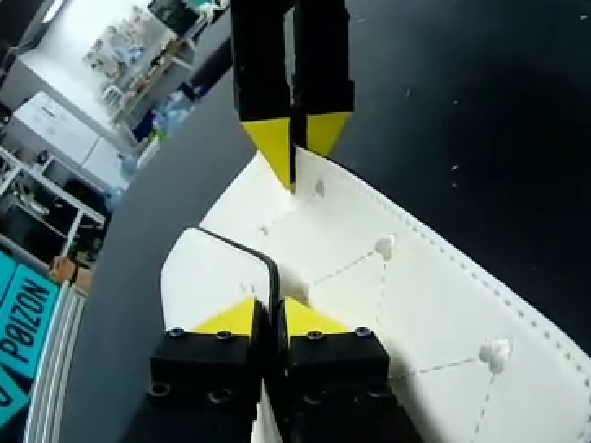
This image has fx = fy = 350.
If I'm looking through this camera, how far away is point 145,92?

4.22 meters

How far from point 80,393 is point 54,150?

4.14 meters

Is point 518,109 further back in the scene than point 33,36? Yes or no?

No

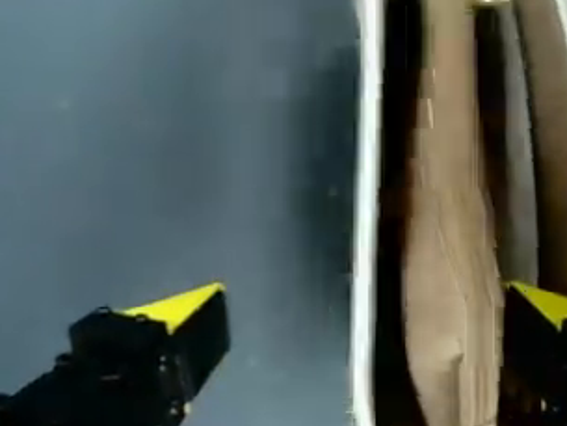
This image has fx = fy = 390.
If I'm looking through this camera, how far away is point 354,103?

0.21 meters

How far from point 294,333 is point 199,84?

0.14 meters

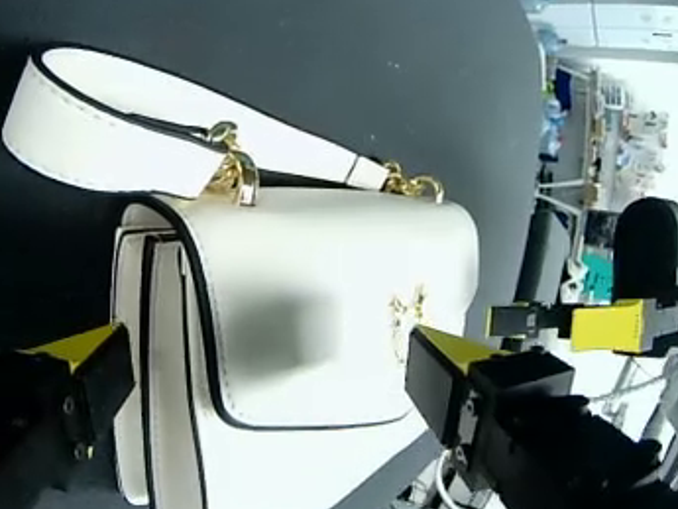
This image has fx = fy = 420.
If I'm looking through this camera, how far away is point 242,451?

0.11 meters

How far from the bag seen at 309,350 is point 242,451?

0.04 meters

